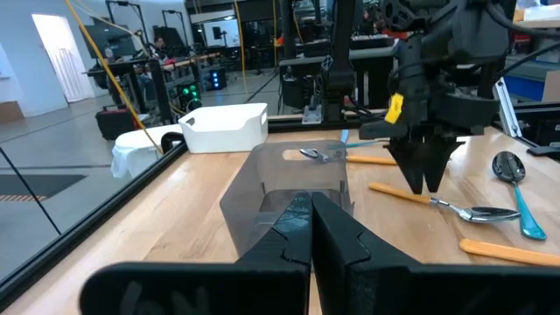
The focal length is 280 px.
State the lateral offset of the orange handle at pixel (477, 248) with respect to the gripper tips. Estimate: 20.0 centimeters to the right.
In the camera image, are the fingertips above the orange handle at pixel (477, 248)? Yes.
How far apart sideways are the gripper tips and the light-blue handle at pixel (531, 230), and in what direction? About 27.4 centimeters to the right, I think.
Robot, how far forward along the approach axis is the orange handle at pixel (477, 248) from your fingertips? Approx. 15.8 centimeters.
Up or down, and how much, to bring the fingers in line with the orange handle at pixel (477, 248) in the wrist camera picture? Target offset 13.7 centimeters down.
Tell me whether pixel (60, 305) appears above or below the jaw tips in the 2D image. In the 2D image, pixel (60, 305) is below the jaw tips.
